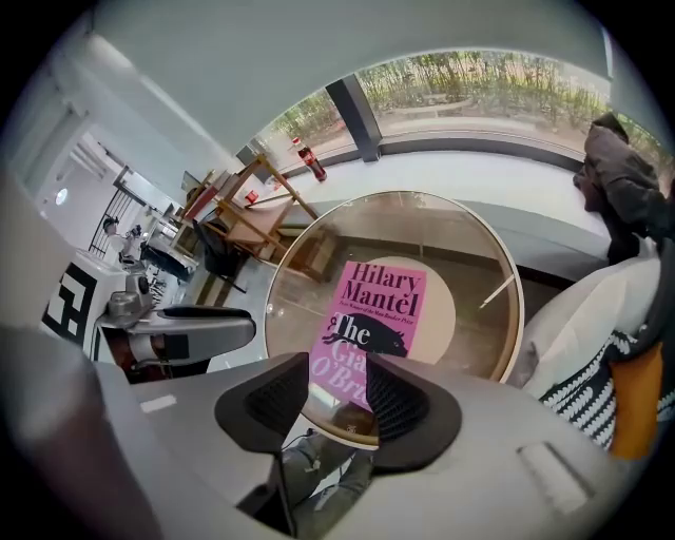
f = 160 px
Need depth of the book near (x=381, y=300) from the camera. Use cm. Format: JSON
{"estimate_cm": 26.8}
Need depth of point (x=450, y=222) from the camera. Use cm. Format: JSON
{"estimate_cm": 30.2}
Need depth of point (x=282, y=174) from the camera. Use cm. Format: JSON
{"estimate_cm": 101.9}
Need depth of point (x=286, y=233) from the camera. Use cm. Format: JSON
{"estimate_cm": 120.1}
Need depth of point (x=377, y=321) from the camera. Use cm. Format: JSON
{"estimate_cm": 25.7}
Need depth of point (x=336, y=203) from the camera. Use cm. Format: JSON
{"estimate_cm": 62.6}
